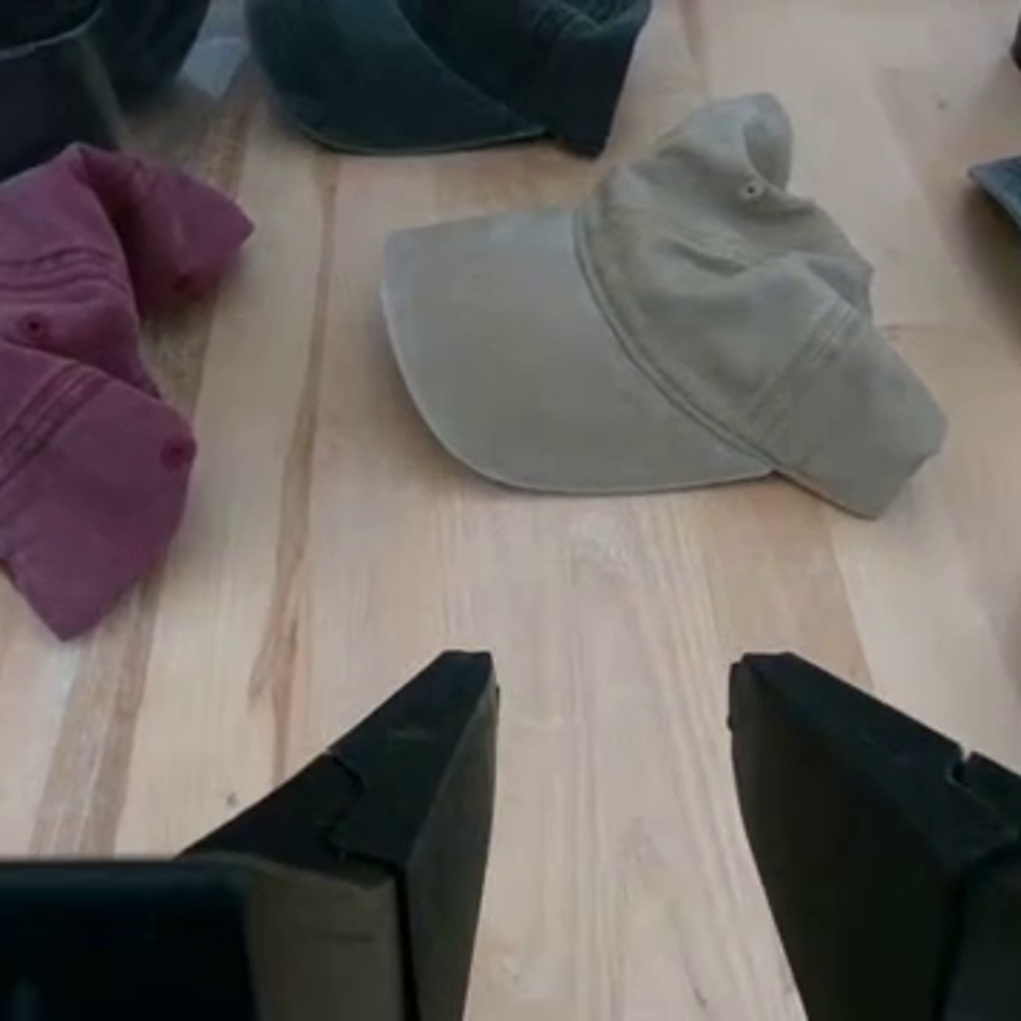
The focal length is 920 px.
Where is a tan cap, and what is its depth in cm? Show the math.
Pixel: (662, 313)
Edges: (448, 452), (872, 275)
Size in the image = √((872 - 448)² + (452 - 275)²) = 459 px
Physical size ≈ 17.4 cm
Distance = focal length · physical size / size in the image = 920 · 17.4 / 459 = 34.9 cm
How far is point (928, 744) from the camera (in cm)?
7.8
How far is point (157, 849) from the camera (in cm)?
26.3
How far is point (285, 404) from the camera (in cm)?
35.7
